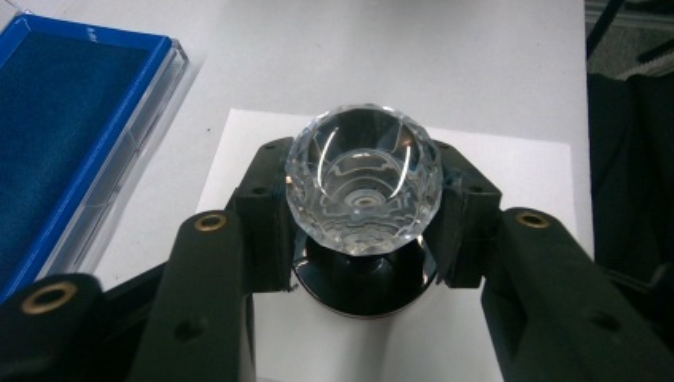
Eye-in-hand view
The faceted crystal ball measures 41mm across.
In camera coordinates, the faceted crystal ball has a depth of 100mm.
